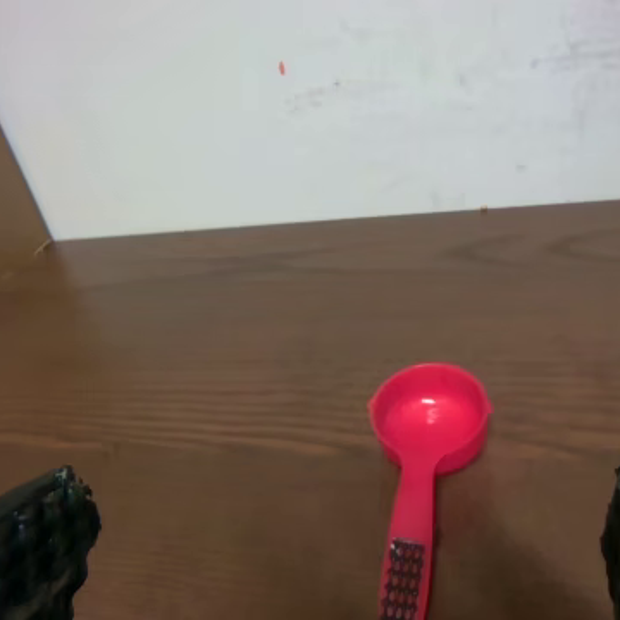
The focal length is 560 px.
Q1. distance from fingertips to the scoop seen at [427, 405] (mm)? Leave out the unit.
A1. 244

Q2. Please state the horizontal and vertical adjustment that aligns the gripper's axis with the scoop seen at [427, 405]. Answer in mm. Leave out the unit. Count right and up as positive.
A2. (44, -126)

